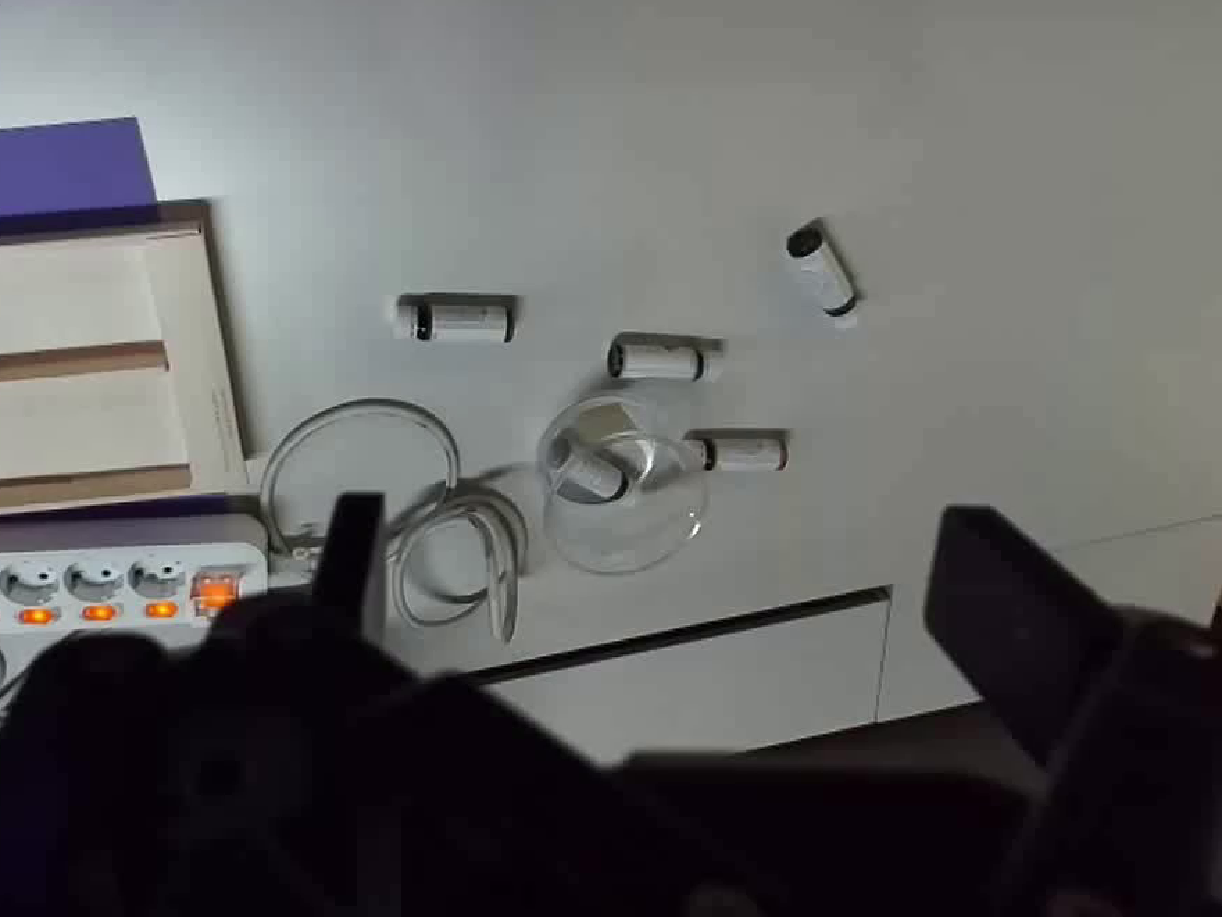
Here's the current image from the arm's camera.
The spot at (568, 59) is 0.000m above the work surface.
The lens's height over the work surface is 0.619m.
